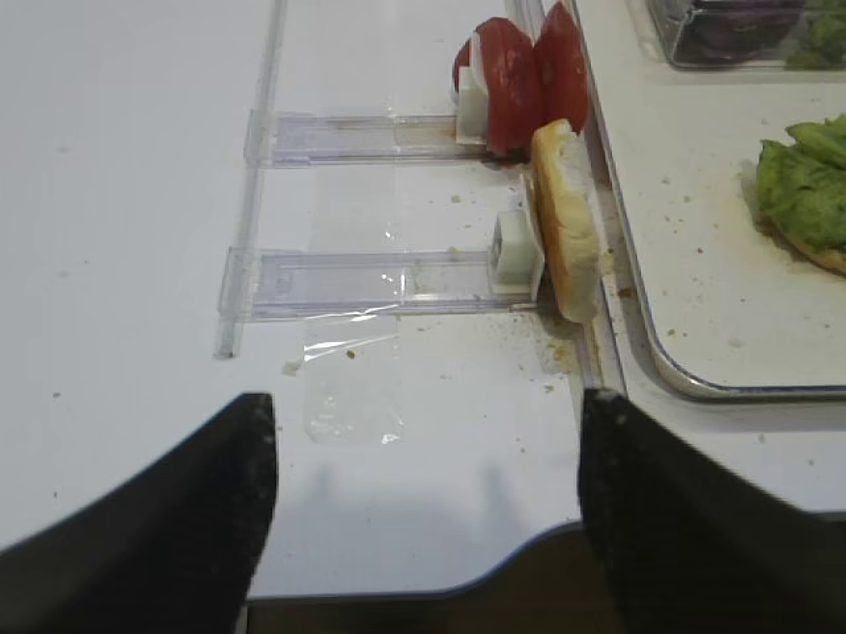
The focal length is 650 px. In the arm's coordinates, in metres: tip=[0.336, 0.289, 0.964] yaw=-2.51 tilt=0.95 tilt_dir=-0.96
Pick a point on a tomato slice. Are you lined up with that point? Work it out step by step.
Tomato slice: pixel (559, 58)
Where the gripper would land, going straight down: (413, 580)
Offset right in the image ≈ 0.076 m
Offset up in the image ≈ 0.242 m
Image right, in the arm's axes = (cos(yaw), sin(yaw)) = (cos(-2.51), sin(-2.51)) = (-0.807, -0.590)
Image up, in the arm's axes = (-sin(yaw), cos(yaw)) = (0.590, -0.807)
Move = offset right × image right + offset up × image up = 0.076 × (-0.807, -0.590) + 0.242 × (0.590, -0.807) = (0.081, -0.240) m
Target = tip + move = (0.336, 0.289) + (0.081, -0.240) = (0.417, 0.049) m
Length of the move = √(0.081² + (-0.240)²) = 0.253 m
Lined up (within 0.02 m)? 0.253 ≥ 0.02, so no
